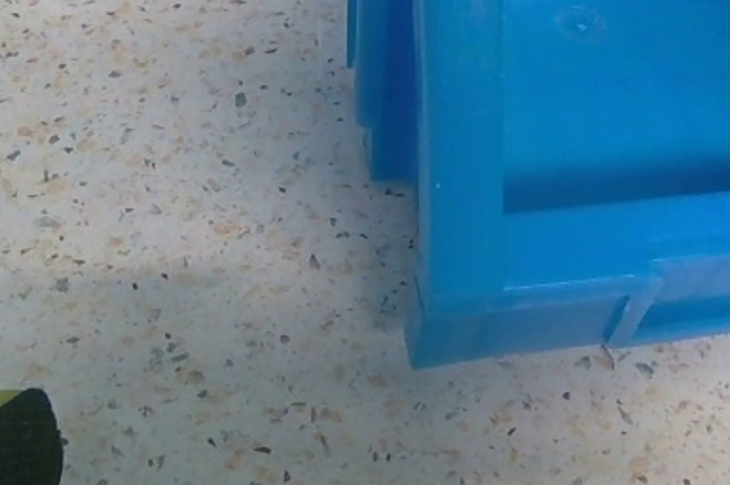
**How far is the blue tray @ column 677, row 4 from my fingertips?**
About 7.8 inches.

